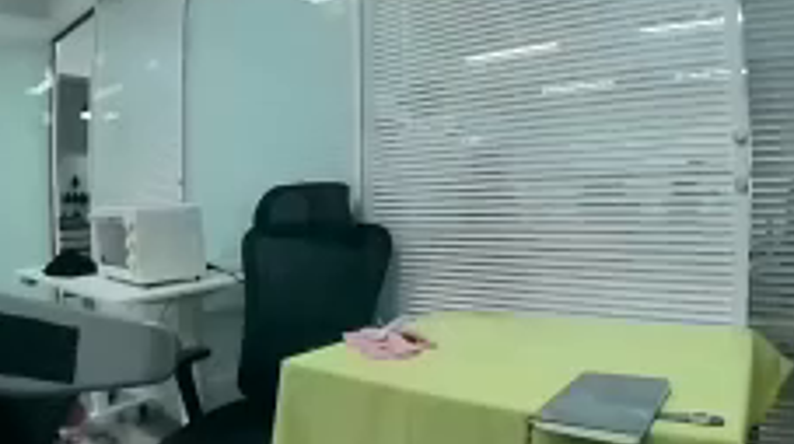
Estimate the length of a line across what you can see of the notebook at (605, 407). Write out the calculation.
Physical size ~ 14.2 cm
Opposite edges: (551, 399), (658, 416)
Apparent size = sqrt((658 - 551)**2 + (416 - 399)**2) = 108 px
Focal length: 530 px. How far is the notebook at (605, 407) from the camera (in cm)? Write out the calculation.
Distance = focal length * physical size / apparent size = 530 * 14.2 / 108 = 69.7 cm
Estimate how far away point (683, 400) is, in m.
0.691
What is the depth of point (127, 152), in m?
2.416
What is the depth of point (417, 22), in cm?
149.7
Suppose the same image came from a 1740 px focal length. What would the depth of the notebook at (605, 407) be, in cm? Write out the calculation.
Distance = focal length * physical size / apparent size = 1740 * 14.2 / 108 = 228.8 cm
